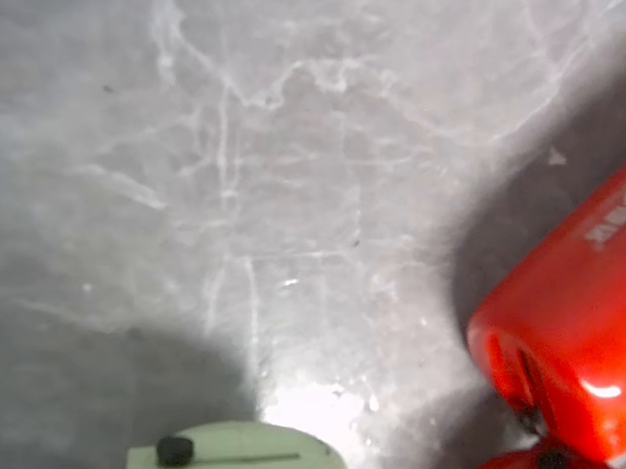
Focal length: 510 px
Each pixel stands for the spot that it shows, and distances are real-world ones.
Pixel (x=117, y=41) and pixel (x=267, y=223) are 4 centimeters apart.
In this photo, of pixel (x=21, y=387) and pixel (x=415, y=198), the one closer to the camera is pixel (x=21, y=387).
Looking through the camera, pixel (x=141, y=315) is about 9 centimeters away.
The Euclidean distance from pixel (x=141, y=315) to pixel (x=415, y=198) measures 6 centimeters.
The Euclidean distance from pixel (x=537, y=277) to pixel (x=484, y=374) measures 3 centimeters.
